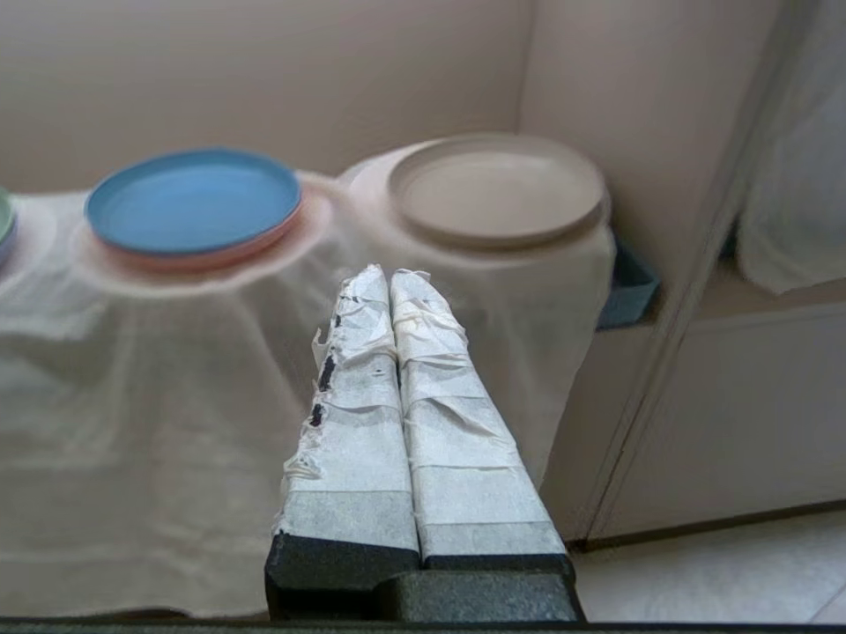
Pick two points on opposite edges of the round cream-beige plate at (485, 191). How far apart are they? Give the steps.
Actual size: about 19.6 cm
Endpoints: (390, 191), (604, 191)
Size in the image = 604 - 390 = 214 px
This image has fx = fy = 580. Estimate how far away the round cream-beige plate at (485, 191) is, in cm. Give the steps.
Distance from the camera = focal length * actual size / size in the image = 580 * 19.6 / 214 = 53.1 cm
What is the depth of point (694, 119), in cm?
43.8
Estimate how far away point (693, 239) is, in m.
0.458
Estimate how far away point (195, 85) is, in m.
0.659
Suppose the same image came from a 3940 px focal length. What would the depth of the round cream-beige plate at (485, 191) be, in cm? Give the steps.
Distance from the camera = focal length * actual size / size in the image = 3940 * 19.6 / 214 = 360.9 cm
